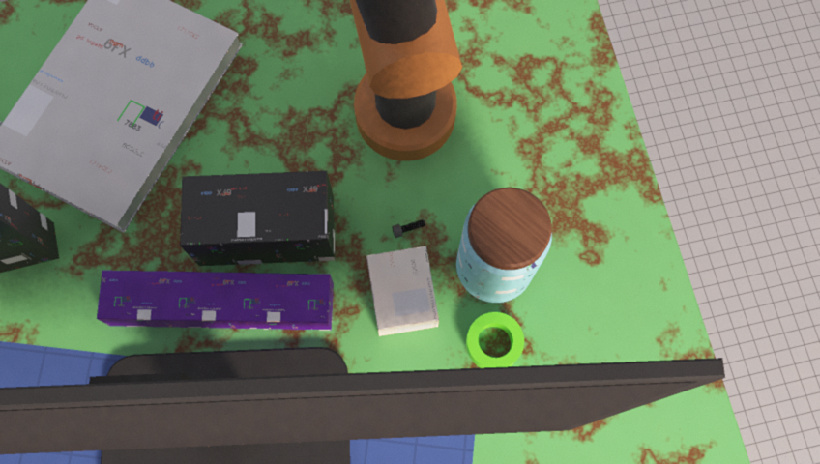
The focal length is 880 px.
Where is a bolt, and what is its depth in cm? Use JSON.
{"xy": [407, 227], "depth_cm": 83.3}
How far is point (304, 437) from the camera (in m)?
0.618
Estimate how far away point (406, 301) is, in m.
0.787
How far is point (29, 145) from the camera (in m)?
0.840
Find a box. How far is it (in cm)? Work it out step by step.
Position in the image: (402, 291)
Endpoints: (396, 251), (409, 330)
Size in pixels = √((409 − 396)² + (330 − 251)²) = 80 px
Actual size ≈ 7.3 cm
Distance from the camera = focal length × actual size / size in pixels = 880 × 7.3 / 80 = 80.3 cm
